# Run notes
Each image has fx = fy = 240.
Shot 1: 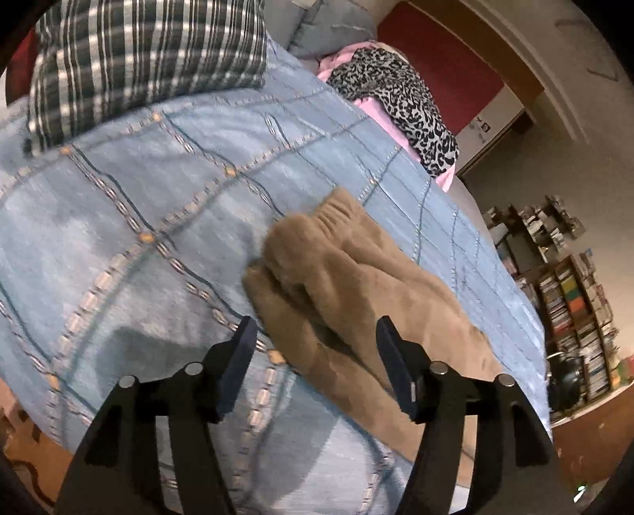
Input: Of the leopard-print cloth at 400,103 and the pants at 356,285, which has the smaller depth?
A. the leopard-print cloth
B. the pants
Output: B
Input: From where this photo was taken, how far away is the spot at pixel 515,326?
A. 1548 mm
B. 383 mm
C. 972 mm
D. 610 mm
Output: D
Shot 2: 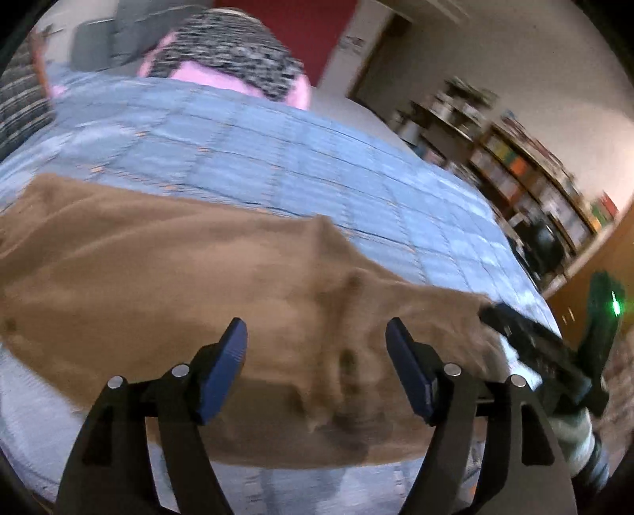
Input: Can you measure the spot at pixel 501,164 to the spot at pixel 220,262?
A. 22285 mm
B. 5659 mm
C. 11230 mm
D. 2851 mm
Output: D
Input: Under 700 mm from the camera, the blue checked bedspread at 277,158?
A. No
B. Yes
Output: B
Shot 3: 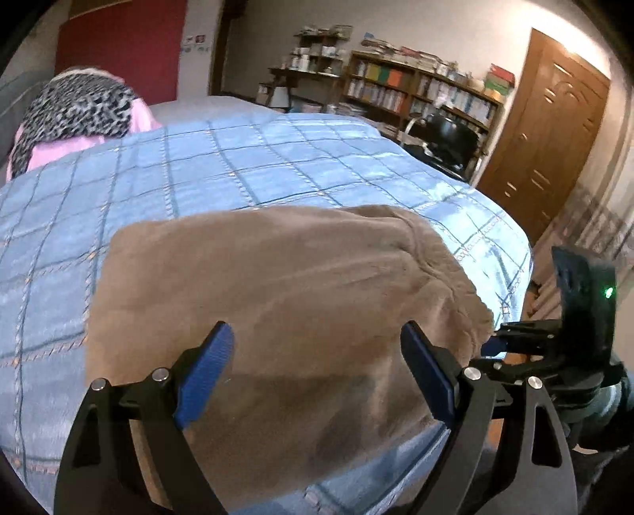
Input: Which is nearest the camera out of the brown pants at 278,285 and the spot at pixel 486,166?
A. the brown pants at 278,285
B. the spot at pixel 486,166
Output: A
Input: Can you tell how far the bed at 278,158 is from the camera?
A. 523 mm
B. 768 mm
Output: A
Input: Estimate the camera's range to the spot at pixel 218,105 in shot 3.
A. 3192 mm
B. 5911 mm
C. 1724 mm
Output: C
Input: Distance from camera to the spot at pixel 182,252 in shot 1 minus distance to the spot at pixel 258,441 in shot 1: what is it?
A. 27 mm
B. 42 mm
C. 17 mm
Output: B
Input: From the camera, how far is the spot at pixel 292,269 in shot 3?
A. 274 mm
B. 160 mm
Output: B
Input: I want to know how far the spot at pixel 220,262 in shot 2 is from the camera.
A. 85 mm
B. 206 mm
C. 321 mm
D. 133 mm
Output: B
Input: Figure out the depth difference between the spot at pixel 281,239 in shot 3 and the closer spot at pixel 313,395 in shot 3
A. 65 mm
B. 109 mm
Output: A
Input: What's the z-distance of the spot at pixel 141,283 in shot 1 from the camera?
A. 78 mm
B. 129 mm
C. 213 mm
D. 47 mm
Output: B
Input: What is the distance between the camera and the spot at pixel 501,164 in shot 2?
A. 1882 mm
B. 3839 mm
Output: A
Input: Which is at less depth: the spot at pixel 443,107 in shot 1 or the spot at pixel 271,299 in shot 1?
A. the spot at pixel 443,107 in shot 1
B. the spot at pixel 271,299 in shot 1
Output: B
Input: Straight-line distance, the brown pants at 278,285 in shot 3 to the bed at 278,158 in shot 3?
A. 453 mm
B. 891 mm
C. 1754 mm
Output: A
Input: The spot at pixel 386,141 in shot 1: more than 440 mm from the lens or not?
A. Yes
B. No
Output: A
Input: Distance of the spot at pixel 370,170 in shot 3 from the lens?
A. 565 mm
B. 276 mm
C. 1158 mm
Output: A
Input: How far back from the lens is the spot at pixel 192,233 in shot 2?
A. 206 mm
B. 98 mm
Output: A
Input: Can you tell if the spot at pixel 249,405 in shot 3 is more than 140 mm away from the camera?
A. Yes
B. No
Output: B
